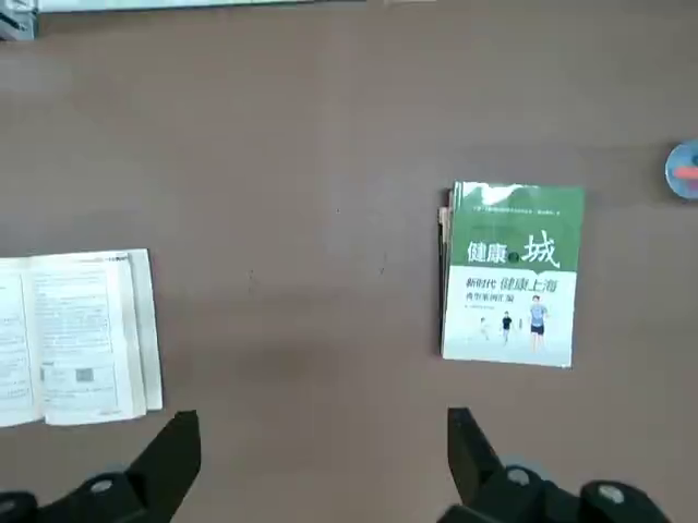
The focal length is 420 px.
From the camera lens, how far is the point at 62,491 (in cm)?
63.7

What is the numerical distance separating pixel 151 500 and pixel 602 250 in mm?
647

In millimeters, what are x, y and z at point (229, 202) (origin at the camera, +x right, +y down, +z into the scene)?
(-174, -88, 608)

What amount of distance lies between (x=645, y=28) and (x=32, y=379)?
1.00 m

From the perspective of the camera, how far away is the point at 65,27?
60.0cm

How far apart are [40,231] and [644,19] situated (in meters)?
0.91

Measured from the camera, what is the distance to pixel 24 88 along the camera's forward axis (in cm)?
60.6

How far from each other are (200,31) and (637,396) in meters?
0.82

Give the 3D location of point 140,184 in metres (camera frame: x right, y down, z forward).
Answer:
(-0.305, -0.114, 0.609)

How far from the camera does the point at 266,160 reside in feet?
1.98

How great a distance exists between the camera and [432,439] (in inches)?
24.39

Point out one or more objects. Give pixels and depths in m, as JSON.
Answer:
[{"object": "closed green-and-white covered book", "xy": [509, 272], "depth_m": 0.565}]

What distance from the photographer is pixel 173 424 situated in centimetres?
12.7

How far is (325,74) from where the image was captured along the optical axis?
0.60 meters

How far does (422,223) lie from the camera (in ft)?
1.98
